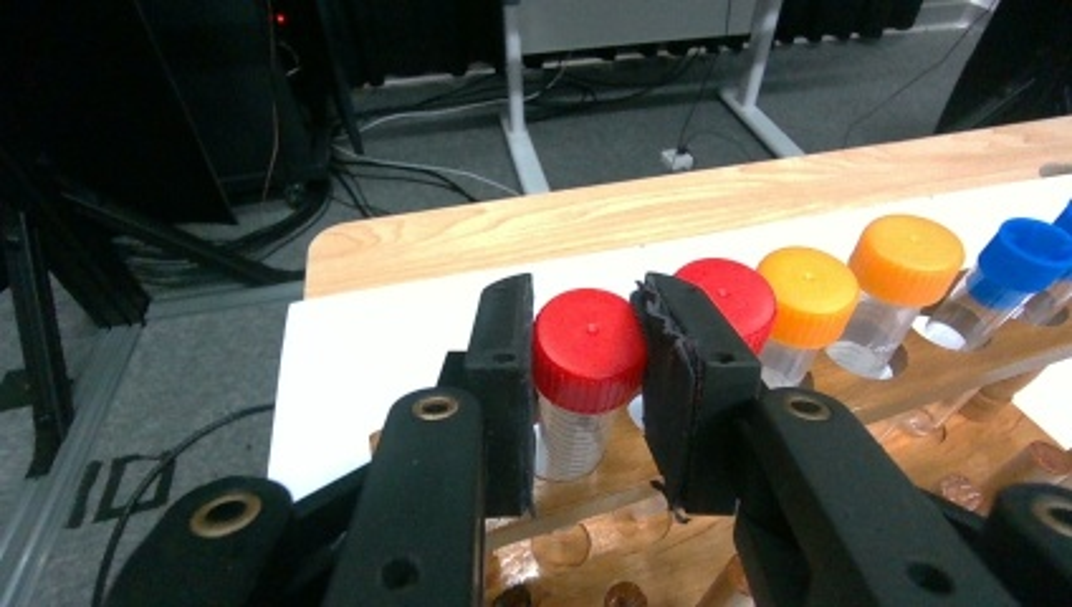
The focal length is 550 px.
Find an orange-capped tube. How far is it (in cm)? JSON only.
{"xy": [810, 279], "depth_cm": 11.5}
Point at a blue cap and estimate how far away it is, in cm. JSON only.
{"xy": [1025, 259], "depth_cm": 12.7}
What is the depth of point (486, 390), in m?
0.075
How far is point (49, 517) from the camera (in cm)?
84.0
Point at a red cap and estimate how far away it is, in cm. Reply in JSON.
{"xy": [590, 355], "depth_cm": 8.2}
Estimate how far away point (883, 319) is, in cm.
13.2
